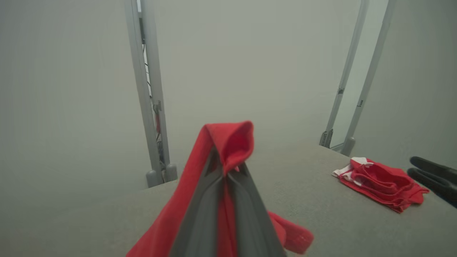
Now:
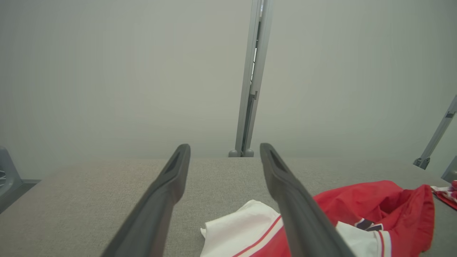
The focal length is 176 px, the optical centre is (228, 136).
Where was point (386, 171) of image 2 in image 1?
[298, 162]
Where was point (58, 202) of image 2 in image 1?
out of view
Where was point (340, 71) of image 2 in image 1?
[244, 67]
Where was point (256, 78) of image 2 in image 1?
[154, 85]
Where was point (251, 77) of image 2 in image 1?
[148, 86]
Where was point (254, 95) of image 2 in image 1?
[158, 106]
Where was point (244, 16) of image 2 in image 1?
[116, 13]
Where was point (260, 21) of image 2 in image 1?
[140, 18]
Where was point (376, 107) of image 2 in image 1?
[283, 96]
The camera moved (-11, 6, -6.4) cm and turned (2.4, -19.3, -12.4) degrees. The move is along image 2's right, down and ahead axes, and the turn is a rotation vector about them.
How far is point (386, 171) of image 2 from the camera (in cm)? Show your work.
In image 1: (298, 162)
Lens distortion: too large to triangulate
Estimated depth ≈ 48.8 cm
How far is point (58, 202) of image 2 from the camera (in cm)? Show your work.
In image 1: out of view, so can't triangulate
Estimated depth ≈ 29.6 cm
